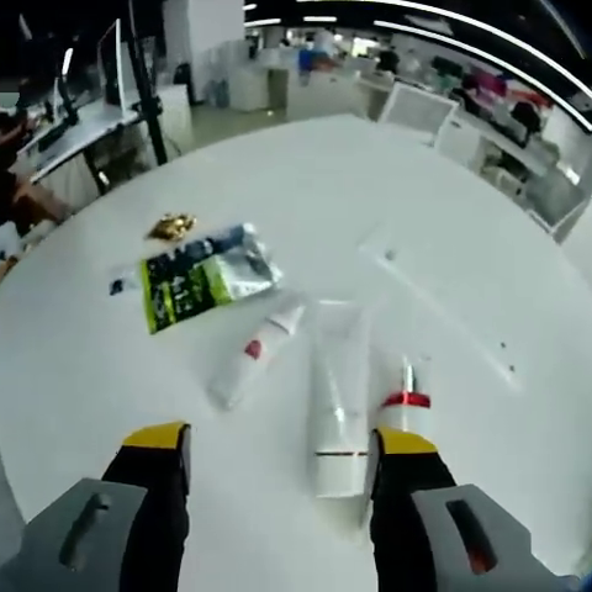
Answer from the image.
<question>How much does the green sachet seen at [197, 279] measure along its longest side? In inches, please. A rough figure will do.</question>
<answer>6in</answer>
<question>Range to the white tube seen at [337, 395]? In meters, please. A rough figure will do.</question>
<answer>0.22m</answer>
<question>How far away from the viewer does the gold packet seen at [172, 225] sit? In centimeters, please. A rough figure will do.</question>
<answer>35cm</answer>
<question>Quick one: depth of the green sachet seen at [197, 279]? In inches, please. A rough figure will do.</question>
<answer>11in</answer>
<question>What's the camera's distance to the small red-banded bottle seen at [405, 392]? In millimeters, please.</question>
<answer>187mm</answer>
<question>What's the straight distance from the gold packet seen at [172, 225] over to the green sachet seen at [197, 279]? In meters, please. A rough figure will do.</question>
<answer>0.12m</answer>
